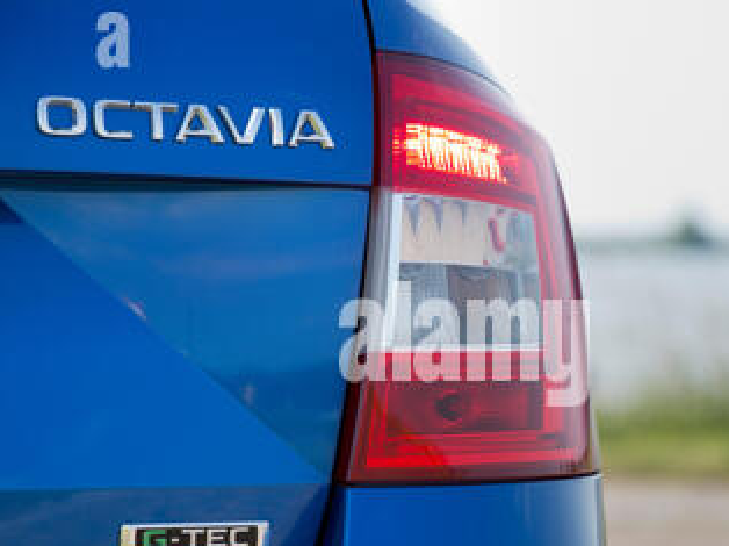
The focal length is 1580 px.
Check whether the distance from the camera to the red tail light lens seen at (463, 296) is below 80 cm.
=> Nope.
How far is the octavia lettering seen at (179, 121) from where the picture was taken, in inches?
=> That's 55.0 in.
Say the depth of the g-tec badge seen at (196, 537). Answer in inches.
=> Its depth is about 55.1 in.
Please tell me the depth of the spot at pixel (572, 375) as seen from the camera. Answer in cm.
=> Depth: 156.1 cm.
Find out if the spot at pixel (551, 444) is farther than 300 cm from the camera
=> Nope.
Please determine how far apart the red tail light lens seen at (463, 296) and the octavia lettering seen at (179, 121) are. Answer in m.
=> Close to 0.306 m.
